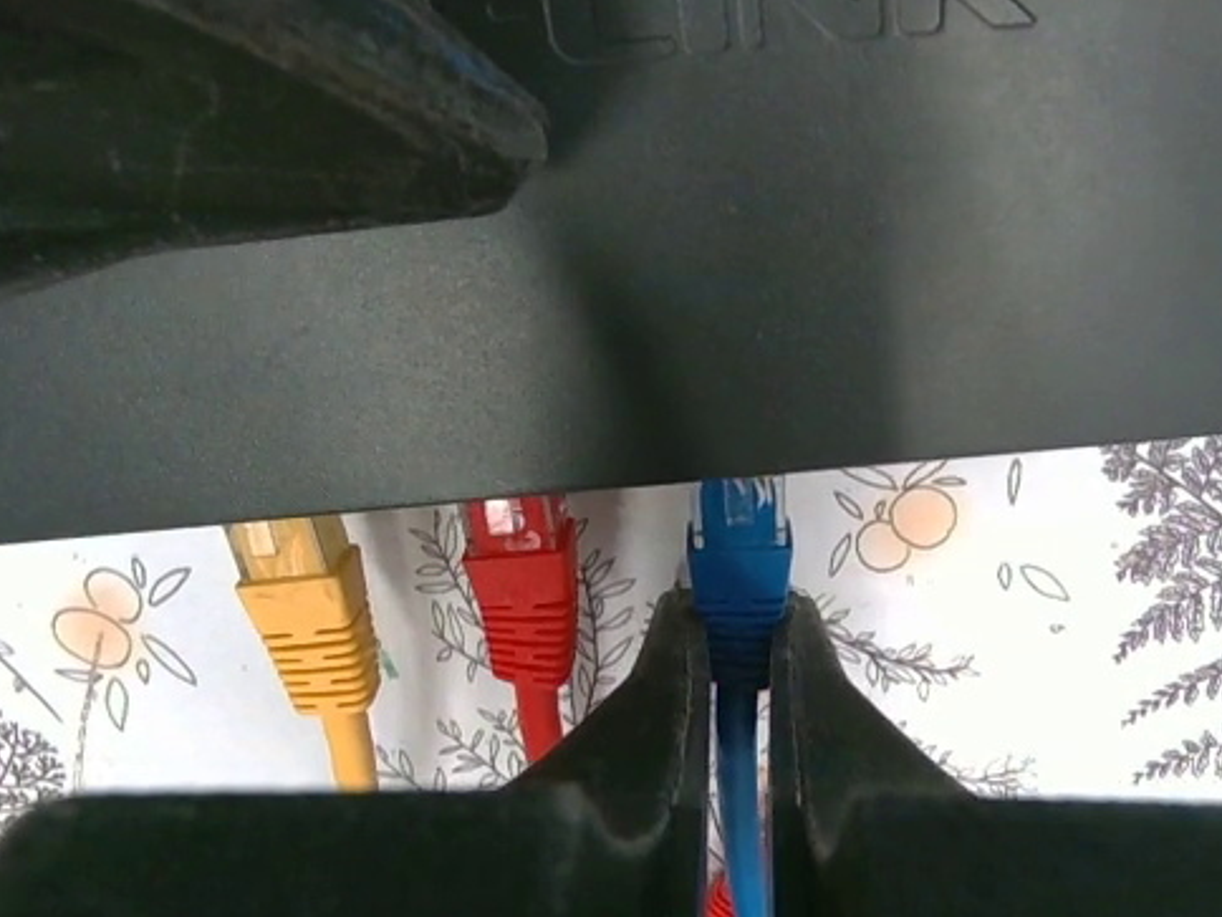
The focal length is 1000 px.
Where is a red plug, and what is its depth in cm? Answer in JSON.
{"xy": [523, 579], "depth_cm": 12.5}
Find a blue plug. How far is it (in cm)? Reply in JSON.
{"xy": [738, 549], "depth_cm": 12.3}
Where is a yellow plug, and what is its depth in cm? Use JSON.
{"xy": [314, 607], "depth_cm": 12.5}
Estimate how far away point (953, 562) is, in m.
0.149
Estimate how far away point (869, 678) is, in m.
0.158
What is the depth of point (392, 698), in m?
0.164
